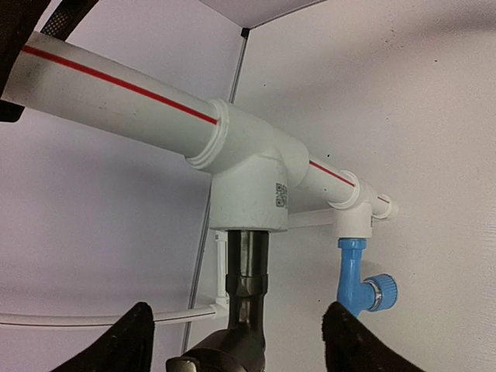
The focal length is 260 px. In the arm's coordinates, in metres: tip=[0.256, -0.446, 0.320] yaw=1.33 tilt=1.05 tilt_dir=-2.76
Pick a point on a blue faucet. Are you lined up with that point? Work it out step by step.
Blue faucet: at (374, 294)
Where the gripper would land, going straight down: (384, 278)
Gap right in the image ≈ -0.005 m
Gap up in the image ≈ -0.014 m
Image right, in the arm's axes = (cos(yaw), sin(yaw)) = (cos(1.33), sin(1.33)) = (0.238, 0.971)
Image up, in the arm's axes = (-sin(yaw), cos(yaw)) = (-0.971, 0.238)
Move = gap right * image right + gap up * image up = -0.005 * (0.238, 0.971) + (-0.014) * (-0.971, 0.238) = (0.012, -0.008) m
New position = tip + move = (0.256, -0.446) + (0.012, -0.008) = (0.268, -0.454) m
Length of the move = sqrt(0.012^2 + (-0.008)^2) = 0.014 m
Lined up (within 0.02 m)? 0.014 < 0.02, so yes
